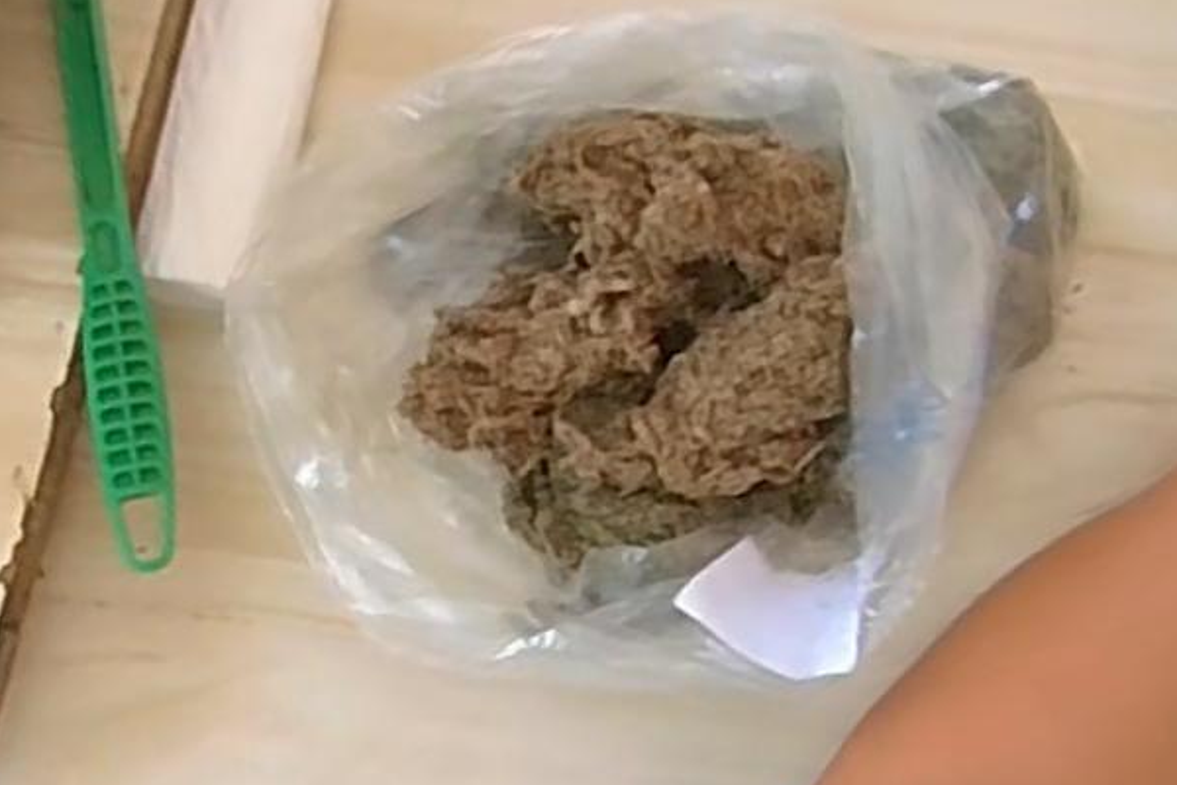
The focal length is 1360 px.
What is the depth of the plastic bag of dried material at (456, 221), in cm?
38.3
